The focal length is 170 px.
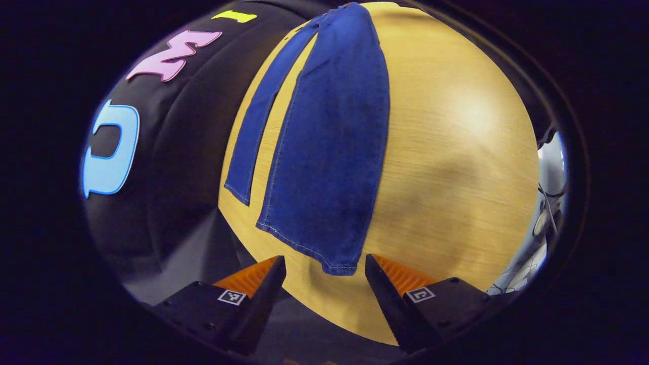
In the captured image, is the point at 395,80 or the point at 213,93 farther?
the point at 213,93

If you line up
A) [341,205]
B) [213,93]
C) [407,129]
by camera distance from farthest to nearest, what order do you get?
[213,93] > [341,205] > [407,129]

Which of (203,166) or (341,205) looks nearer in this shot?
(341,205)

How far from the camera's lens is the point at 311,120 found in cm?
21.1

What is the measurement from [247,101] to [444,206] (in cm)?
58.0

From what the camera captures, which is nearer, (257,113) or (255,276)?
(255,276)

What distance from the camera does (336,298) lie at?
159mm

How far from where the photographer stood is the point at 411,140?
126mm

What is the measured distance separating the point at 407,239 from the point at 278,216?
187mm

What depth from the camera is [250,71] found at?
0.421 metres

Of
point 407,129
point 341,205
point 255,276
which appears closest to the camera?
point 255,276

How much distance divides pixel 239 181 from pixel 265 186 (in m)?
0.142

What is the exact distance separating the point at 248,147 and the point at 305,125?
206mm

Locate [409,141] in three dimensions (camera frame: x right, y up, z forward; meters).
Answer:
(0.078, 0.045, 0.128)

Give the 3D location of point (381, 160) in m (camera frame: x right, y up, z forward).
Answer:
(0.054, 0.026, 0.144)

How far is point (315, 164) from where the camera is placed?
7.79 inches

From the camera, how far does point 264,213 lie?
265mm

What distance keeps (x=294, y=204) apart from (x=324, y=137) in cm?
10.7

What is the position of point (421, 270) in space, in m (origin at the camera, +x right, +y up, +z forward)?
(0.088, -0.088, 0.108)

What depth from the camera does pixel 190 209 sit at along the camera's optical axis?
1.290 feet

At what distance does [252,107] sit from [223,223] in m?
0.440

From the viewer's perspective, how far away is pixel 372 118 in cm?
15.0

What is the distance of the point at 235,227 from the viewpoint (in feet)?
1.269
